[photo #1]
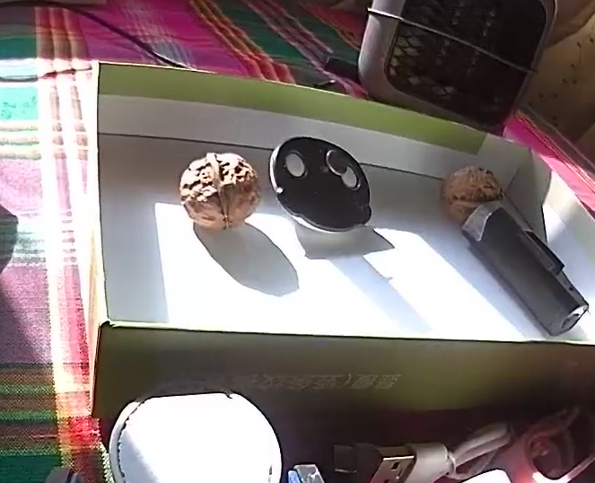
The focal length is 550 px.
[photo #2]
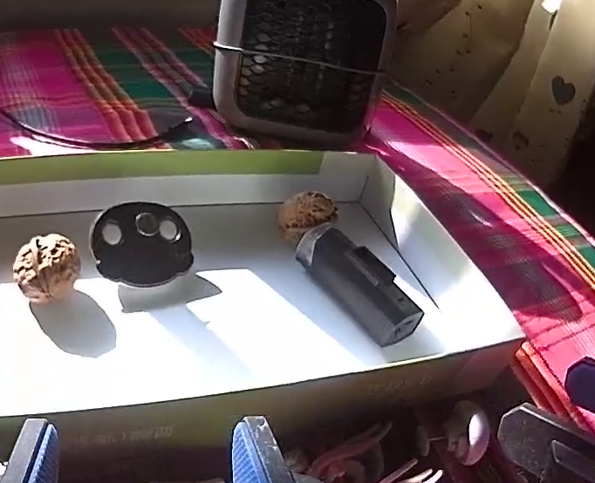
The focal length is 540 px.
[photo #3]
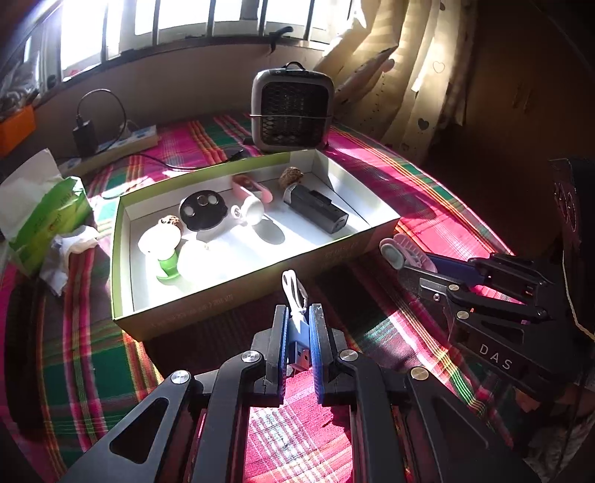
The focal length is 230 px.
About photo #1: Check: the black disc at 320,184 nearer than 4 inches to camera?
Nope
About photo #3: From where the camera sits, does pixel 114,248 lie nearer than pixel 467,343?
Nope
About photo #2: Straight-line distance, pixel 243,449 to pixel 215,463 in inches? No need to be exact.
3 inches
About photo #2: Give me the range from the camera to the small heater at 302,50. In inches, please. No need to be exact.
14 inches
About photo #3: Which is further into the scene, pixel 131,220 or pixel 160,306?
Pixel 131,220
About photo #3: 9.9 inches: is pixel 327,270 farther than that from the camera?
Nope
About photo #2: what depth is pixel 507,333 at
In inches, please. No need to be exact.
9 inches
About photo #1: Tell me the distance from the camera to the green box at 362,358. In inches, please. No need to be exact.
5 inches
